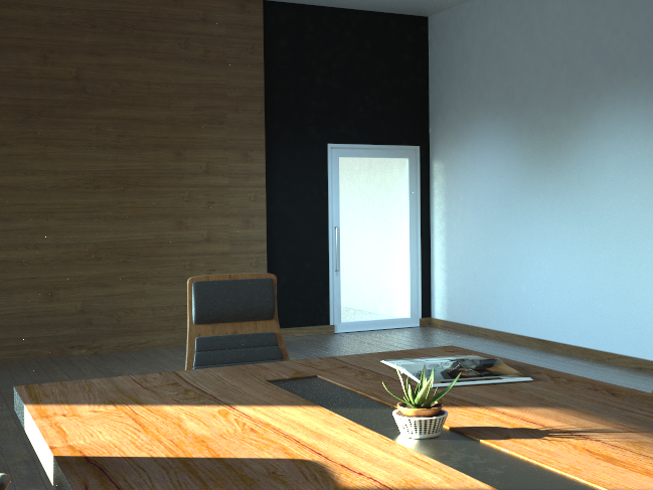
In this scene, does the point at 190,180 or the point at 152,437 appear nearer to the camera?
the point at 152,437

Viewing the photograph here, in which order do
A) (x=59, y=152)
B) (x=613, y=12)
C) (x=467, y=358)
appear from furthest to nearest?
(x=59, y=152) > (x=613, y=12) > (x=467, y=358)

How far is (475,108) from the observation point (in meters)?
9.75

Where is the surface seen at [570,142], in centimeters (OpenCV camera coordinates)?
(231, -97, 830)

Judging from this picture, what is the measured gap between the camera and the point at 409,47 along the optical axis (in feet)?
34.5

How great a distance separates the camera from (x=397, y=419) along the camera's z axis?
7.65 ft

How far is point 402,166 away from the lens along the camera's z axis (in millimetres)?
10553

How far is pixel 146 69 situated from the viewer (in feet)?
30.1

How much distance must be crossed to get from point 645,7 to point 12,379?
20.4ft

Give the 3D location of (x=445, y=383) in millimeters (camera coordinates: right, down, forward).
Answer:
(397, 464, 2967)

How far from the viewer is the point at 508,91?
918cm

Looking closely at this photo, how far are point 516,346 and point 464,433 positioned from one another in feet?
22.4

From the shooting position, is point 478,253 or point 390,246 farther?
point 390,246

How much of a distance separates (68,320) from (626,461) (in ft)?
24.9

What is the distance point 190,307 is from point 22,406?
1.06 metres

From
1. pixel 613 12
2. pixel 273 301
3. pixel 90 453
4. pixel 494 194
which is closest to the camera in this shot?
pixel 90 453

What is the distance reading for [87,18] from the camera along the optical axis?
8909mm

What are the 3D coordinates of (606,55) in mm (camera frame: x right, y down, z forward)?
(2495, -1688, 7823)

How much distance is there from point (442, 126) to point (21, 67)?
461 cm

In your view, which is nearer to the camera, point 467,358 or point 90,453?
point 90,453

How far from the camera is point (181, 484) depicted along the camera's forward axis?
1.96 metres

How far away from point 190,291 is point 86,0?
597 centimetres

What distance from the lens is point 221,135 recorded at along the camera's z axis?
374 inches
